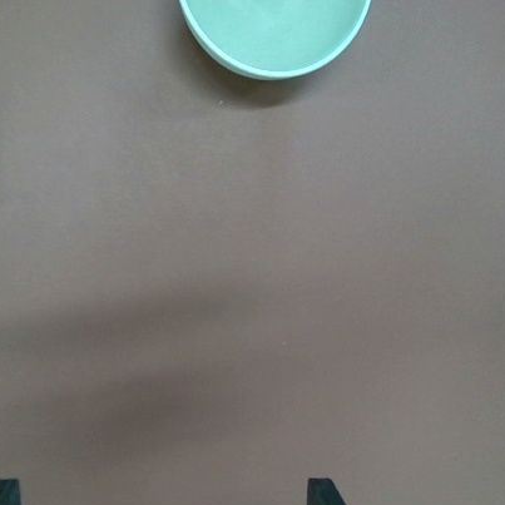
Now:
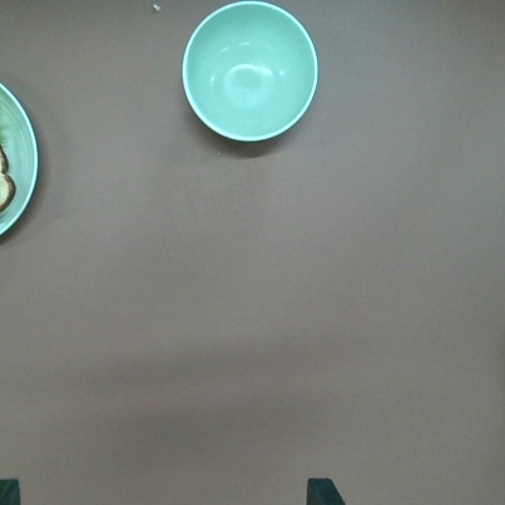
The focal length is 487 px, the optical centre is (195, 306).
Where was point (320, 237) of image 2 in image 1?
[361, 218]
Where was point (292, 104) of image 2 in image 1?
[330, 25]
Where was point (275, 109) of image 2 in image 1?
[302, 34]
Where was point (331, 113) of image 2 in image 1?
[373, 42]
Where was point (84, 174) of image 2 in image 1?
[20, 137]
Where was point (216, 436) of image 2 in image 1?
[232, 494]
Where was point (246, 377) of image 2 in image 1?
[269, 413]
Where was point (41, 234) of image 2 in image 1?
out of view
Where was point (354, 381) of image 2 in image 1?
[405, 404]
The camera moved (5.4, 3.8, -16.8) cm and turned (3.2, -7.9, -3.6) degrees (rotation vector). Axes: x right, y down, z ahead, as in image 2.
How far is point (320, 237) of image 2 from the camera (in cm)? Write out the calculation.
Same point in image 1: (361, 218)
Lens distortion: small
Without the rotation = (361, 218) rotated by (-3.2, 7.9, 3.6) degrees = (443, 255)
Shift in x = 443 − 320 = 123 px
Pixels from centre = 443 − 195 = 248 px
Depth = (focal length × move right − pixels from centre × move ahead) / shift = (487 × 5.4 − 248 × (-16.8)) / 123 = (2629.8 − (-4166.4)) / 123 = 6796.2 / 123 = 55.3 cm
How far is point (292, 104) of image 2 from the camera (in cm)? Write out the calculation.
Same point in image 1: (330, 25)
Lens distortion: small
Without the rotation = (330, 25) rotated by (-3.2, 7.9, 3.6) degrees = (418, 58)
Shift in x = 418 − 292 = 126 px
Pixels from centre = 418 − 195 = 223 px
Depth = (focal length × move right − pixels from centre × move ahead) / shift = (487 × 5.4 − 223 × (-16.8)) / 126 = (2629.8 − (-3746.4)) / 126 = 6376.2 / 126 = 50.6 cm
